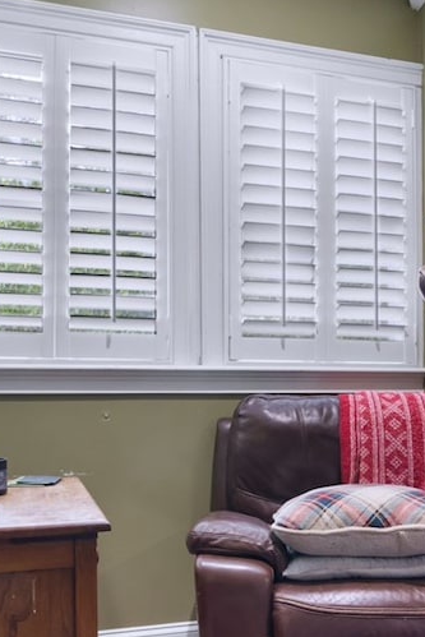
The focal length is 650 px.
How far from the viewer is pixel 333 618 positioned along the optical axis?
5.62 ft

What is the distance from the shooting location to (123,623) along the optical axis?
2.42m

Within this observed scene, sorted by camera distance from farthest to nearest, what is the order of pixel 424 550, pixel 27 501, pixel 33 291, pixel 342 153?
pixel 342 153 → pixel 33 291 → pixel 424 550 → pixel 27 501

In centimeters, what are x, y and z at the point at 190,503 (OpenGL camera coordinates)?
(-9, -75, -255)

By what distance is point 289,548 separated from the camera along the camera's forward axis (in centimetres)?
193

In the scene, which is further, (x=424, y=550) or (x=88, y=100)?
(x=88, y=100)

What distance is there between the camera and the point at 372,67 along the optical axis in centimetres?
303

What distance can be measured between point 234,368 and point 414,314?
91cm

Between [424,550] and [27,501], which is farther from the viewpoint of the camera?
[424,550]

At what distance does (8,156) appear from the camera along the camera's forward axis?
2.49 m

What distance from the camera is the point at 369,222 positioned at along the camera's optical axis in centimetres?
294

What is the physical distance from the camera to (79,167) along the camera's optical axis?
8.41 feet

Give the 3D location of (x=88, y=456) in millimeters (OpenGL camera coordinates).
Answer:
(-477, -534, -2466)

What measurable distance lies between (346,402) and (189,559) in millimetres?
882

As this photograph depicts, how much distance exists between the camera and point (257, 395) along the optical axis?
2567 millimetres

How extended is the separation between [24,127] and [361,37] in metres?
1.56

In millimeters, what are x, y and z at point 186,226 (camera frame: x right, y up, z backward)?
(-104, 362, -2683)

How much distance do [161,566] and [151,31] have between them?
6.99 feet

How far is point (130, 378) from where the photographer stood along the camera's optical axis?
2.53m

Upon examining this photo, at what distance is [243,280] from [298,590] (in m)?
1.33

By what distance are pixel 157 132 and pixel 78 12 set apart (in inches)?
20.9

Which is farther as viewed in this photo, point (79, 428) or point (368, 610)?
point (79, 428)

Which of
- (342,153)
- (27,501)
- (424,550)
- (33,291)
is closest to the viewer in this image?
(27,501)
